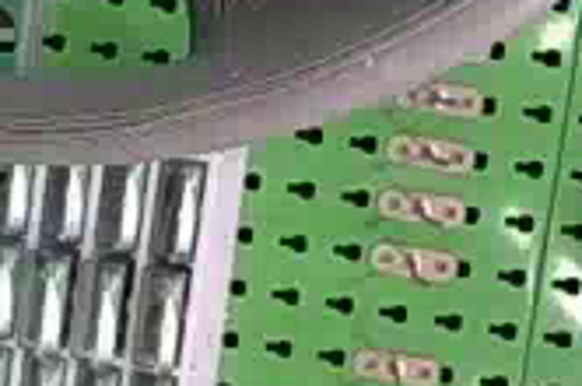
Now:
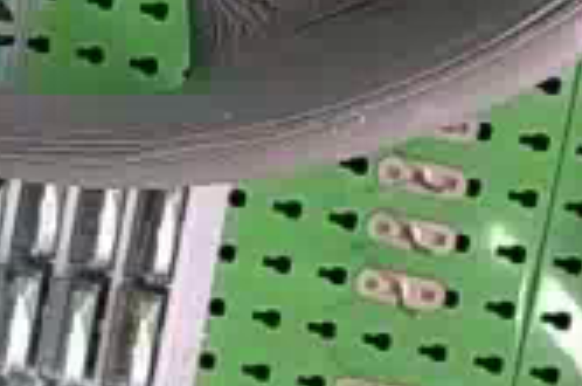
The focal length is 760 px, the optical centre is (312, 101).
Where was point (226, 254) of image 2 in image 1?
[244, 236]
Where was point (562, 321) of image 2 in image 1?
[572, 286]
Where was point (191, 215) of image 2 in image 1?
[209, 196]
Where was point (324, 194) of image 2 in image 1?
[336, 174]
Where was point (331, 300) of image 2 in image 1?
[347, 276]
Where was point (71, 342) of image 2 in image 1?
[102, 321]
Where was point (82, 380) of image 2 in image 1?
[113, 358]
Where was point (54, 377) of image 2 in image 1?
[86, 355]
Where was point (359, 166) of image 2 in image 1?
[368, 145]
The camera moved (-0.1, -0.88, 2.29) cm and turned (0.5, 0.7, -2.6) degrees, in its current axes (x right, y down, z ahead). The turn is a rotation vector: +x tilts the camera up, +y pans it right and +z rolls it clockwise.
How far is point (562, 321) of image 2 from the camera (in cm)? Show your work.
Same point in image 1: (572, 286)
Lens distortion: small
Without the rotation = (572, 286) rotated by (-0.5, -0.7, 2.6) degrees = (553, 304)
Shift in y = 304 − 321 = -17 px
Pixels from centre = 304 − 101 = 203 px
Depth = (focal length × move down − pixels from centre × move ahead) / shift = (760 × (-0.88) − 203 × 2.29) / (-17) = (-668.8 − 464.87) / (-17) = -1133.67 / (-17) = 66.7 cm
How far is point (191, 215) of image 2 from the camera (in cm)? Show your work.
Same point in image 1: (209, 196)
Lens distortion: small
Without the rotation = (209, 196) rotated by (-0.5, -0.7, 2.6) degrees = (195, 198)
Shift in y = 198 − 215 = -17 px
Pixels from centre = 198 − 101 = 97 px
Depth = (focal length × move down − pixels from centre × move ahead) / shift = (760 × (-0.88) − 97 × 2.29) / (-17) = (-668.8 − 222.13) / (-17) = -890.93 / (-17) = 52.4 cm
